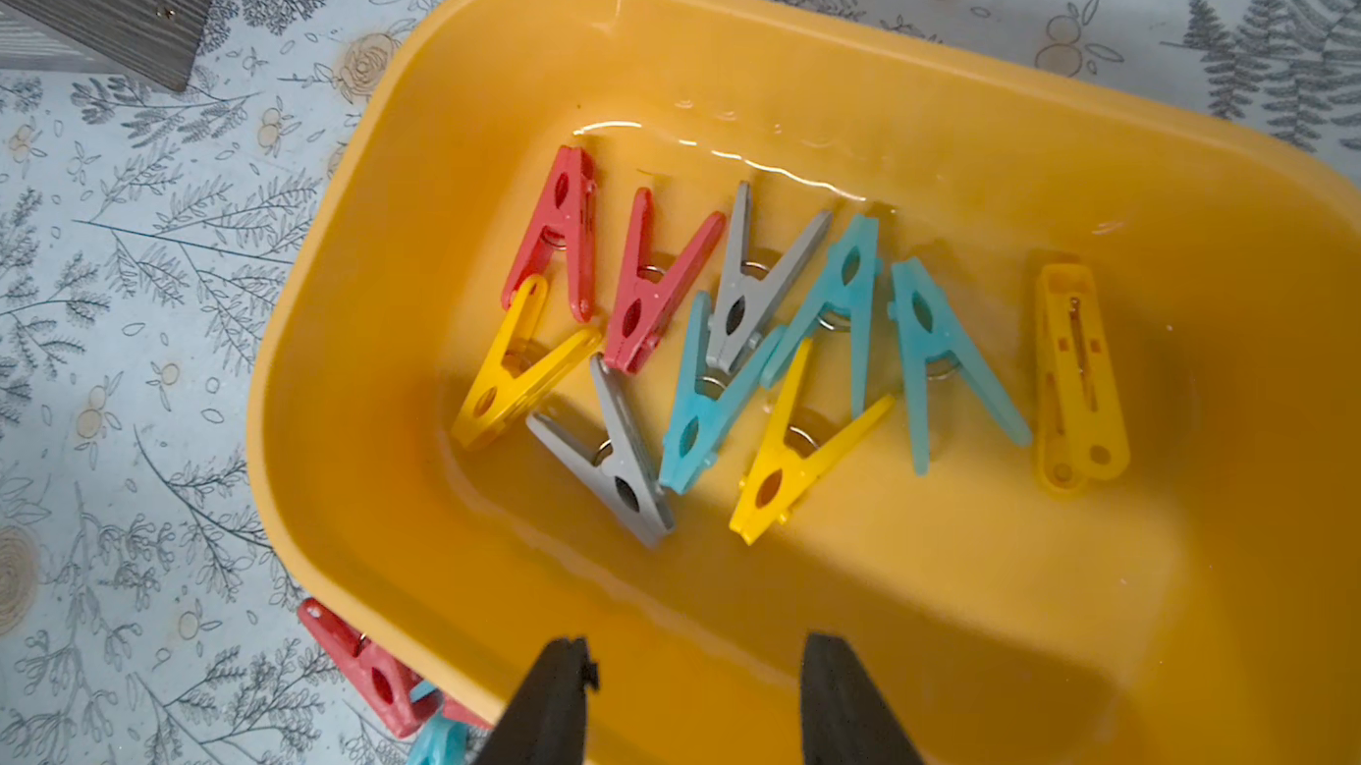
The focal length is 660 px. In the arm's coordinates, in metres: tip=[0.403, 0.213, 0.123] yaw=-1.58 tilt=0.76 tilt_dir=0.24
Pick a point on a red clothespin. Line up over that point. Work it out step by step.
Red clothespin: at (568, 201)
Where the gripper would land: (777, 582)
Gap right in the image ≈ -0.065 m
Gap up in the image ≈ 0.110 m
Image right, in the arm's axes = (cos(yaw), sin(yaw)) = (cos(-1.58), sin(-1.58)) = (-0.009, -1.000)
Image up, in the arm's axes = (-sin(yaw), cos(yaw)) = (1.000, -0.009)
Move = gap right · image right + gap up · image up = -0.065 · (-0.009, -1.000) + 0.110 · (1.000, -0.009) = (0.111, 0.064) m
Target = tip + move = (0.403, 0.213) + (0.111, 0.064) = (0.514, 0.277) m
Distance to move = √(0.111² + 0.064²) = 0.128 m
Already lined up (within 0.02 m)? 0.128 ≥ 0.02, so no
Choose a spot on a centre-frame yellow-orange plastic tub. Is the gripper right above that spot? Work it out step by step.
Centre-frame yellow-orange plastic tub: at (1144, 655)
Where the gripper would land: (777, 582)
Gap right in the image ≈ 0.092 m
Gap up in the image ≈ -0.013 m
Image right, in the arm's axes = (cos(yaw), sin(yaw)) = (cos(-1.58), sin(-1.58)) = (-0.009, -1.000)
Image up, in the arm's axes = (-sin(yaw), cos(yaw)) = (1.000, -0.009)
Move = gap right · image right + gap up · image up = 0.092 · (-0.009, -1.000) + (-0.013) · (1.000, -0.009) = (-0.014, -0.092) m
Target = tip + move = (0.403, 0.213) + (-0.014, -0.092) = (0.389, 0.121) m
Distance to move = √((-0.014)² + (-0.092)²) = 0.093 m
Lined up (within 0.02 m)? 0.093 ≥ 0.02, so no
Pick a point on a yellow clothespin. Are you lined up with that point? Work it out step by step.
Yellow clothespin: at (502, 393)
Where the gripper would land: (777, 582)
Gap right in the image ≈ -0.085 m
Gap up in the image ≈ 0.052 m
Image right, in the arm's axes = (cos(yaw), sin(yaw)) = (cos(-1.58), sin(-1.58)) = (-0.009, -1.000)
Image up, in the arm's axes = (-sin(yaw), cos(yaw)) = (1.000, -0.009)
Move = gap right · image right + gap up · image up = -0.085 · (-0.009, -1.000) + 0.052 · (1.000, -0.009) = (0.053, 0.085) m
Target = tip + move = (0.403, 0.213) + (0.053, 0.085) = (0.456, 0.298) m
Distance to move = √(0.053² + 0.085²) = 0.100 m
Lined up (within 0.02 m)? 0.100 ≥ 0.02, so no
